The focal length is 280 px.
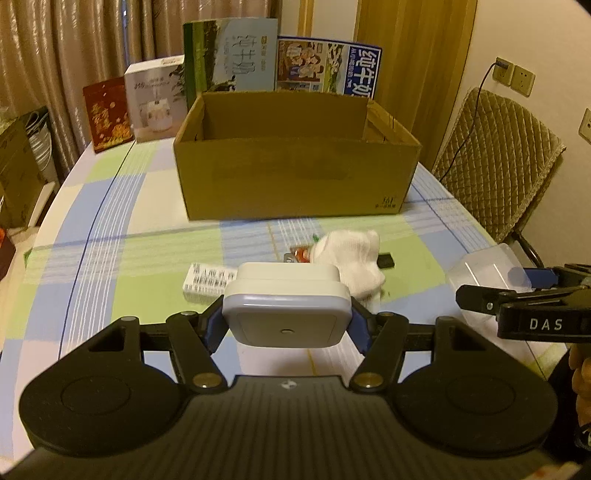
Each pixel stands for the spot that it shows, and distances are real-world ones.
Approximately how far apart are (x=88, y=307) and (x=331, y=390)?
341mm

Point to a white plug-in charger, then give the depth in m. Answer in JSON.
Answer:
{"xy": [286, 310], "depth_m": 0.115}

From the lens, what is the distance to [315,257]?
0.972 feet

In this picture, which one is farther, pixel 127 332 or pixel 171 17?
pixel 171 17

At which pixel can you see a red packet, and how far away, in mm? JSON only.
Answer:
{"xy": [107, 115], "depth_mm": 484}

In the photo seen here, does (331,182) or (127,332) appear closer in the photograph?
(127,332)

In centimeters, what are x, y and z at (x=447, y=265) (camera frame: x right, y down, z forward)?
(23.6, 4.6, 36.3)

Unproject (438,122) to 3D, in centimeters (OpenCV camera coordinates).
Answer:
(59.5, -45.1, 92.9)

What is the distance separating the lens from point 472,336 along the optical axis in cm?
7.3

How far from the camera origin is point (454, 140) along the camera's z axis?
0.85 metres

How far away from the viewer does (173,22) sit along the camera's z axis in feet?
3.27

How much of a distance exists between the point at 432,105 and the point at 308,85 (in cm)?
56.2

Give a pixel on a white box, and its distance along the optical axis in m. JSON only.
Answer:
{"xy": [155, 103], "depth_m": 0.509}

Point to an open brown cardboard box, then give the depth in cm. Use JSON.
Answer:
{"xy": [296, 177], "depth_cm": 35.6}

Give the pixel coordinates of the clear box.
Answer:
(487, 268)

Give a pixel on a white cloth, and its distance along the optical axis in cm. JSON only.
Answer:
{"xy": [354, 259], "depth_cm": 29.2}

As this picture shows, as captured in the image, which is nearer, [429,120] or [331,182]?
[331,182]

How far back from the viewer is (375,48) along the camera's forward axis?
567 mm

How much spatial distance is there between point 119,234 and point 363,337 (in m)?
0.39

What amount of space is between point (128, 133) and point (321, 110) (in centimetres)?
45.0

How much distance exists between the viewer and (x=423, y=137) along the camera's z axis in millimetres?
958

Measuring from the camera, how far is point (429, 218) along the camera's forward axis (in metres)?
0.44

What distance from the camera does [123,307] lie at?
27.9 centimetres
